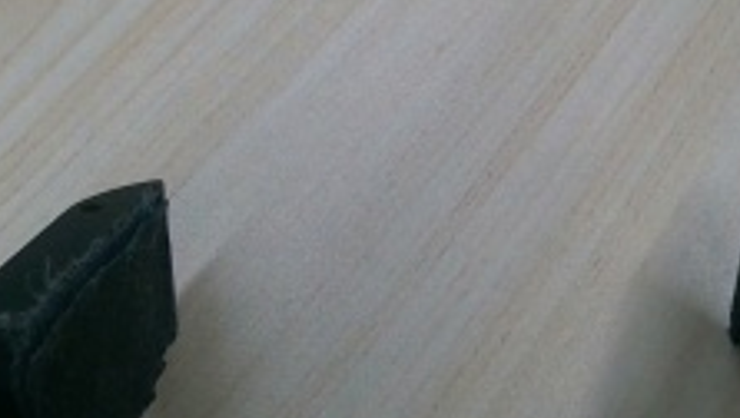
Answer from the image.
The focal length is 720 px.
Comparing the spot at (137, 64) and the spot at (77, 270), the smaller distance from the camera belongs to the spot at (77, 270).
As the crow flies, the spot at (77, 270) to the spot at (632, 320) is 7.6 centimetres.
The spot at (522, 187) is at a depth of 11.5 centimetres.
